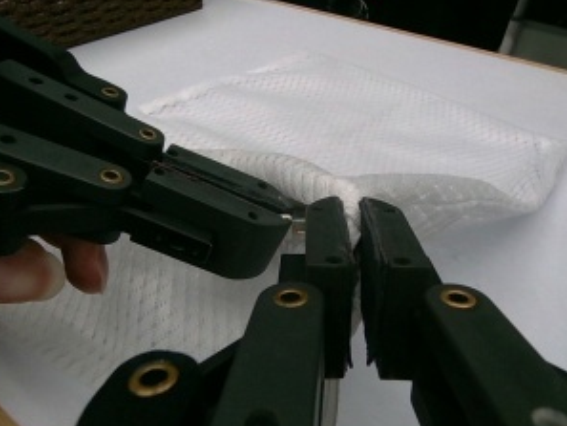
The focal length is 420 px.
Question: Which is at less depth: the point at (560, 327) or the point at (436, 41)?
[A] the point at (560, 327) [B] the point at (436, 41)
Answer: A

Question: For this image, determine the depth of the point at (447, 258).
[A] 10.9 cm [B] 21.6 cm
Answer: B

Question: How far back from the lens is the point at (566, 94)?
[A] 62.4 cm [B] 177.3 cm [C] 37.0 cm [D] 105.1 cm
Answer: C

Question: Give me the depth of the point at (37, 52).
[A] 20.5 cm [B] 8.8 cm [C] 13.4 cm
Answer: C

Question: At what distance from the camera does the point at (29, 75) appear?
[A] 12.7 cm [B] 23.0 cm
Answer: A

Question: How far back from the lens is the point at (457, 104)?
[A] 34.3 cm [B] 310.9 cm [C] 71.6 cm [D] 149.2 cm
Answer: A

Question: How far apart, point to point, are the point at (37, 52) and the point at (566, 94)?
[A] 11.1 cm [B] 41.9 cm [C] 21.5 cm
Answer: B

